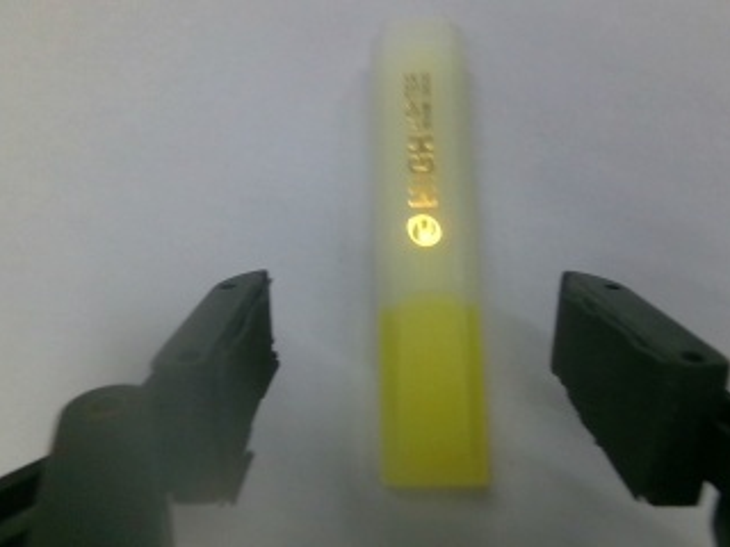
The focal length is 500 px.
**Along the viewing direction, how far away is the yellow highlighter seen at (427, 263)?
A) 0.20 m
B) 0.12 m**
B

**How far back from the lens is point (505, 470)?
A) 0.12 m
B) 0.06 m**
A

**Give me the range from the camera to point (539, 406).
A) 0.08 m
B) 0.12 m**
B

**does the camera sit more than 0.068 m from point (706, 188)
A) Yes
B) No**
A

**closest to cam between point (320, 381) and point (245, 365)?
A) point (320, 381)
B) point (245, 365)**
B

